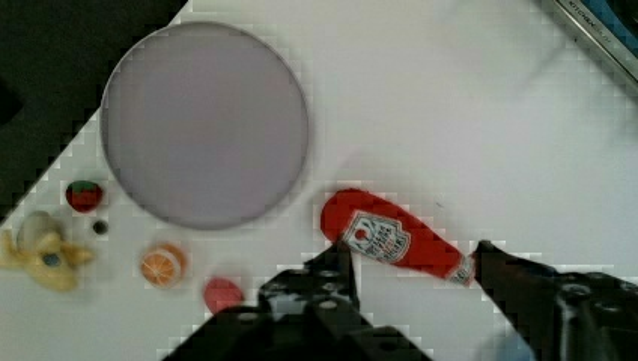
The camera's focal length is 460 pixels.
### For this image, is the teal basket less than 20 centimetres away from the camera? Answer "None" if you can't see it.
None

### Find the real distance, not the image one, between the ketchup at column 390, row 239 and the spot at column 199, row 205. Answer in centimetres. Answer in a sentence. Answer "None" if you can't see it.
The spot at column 199, row 205 lies at a distance from the ketchup at column 390, row 239 of about 23.4 centimetres.

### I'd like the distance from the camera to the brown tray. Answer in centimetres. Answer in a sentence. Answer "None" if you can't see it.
None

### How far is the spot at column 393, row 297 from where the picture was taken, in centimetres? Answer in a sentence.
From the viewpoint of this photo, the spot at column 393, row 297 is 56.8 centimetres away.

